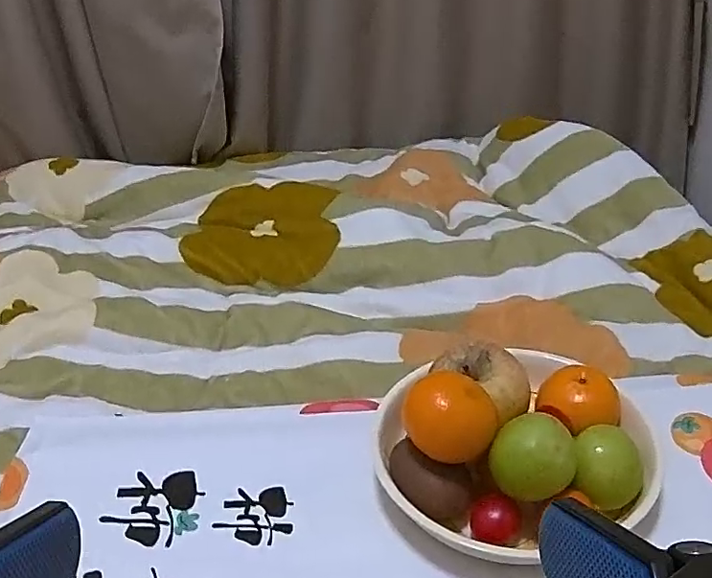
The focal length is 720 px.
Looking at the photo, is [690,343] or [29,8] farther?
[29,8]

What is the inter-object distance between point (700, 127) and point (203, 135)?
1.08 meters

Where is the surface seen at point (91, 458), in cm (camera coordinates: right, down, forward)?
(-19.8, 12.6, 49.9)

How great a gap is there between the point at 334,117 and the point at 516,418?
1.13 m

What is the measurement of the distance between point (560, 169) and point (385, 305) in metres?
0.48

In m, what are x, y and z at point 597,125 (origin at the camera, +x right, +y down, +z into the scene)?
(0.558, -0.382, 1.557)

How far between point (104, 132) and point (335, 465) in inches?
44.40

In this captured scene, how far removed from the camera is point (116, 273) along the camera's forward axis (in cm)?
105.8

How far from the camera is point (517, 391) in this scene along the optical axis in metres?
0.47

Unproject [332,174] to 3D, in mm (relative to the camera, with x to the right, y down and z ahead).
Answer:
(-45, -219, 1364)

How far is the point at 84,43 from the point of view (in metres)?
1.29

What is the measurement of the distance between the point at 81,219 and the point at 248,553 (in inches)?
40.30

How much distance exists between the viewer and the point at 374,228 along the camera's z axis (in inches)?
41.85

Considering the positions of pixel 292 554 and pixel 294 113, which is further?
pixel 294 113

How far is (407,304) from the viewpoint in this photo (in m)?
0.98

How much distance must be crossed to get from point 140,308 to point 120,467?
515mm

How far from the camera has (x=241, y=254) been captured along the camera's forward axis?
109.3 centimetres

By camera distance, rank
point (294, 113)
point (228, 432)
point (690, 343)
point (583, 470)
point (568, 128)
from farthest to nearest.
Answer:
point (294, 113) > point (568, 128) > point (690, 343) > point (228, 432) > point (583, 470)

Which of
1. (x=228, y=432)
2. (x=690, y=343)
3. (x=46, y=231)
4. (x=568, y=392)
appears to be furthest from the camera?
(x=46, y=231)

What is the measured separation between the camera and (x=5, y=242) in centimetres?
114.1

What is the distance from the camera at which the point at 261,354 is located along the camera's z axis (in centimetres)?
91.5

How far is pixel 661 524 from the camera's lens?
1.411 ft
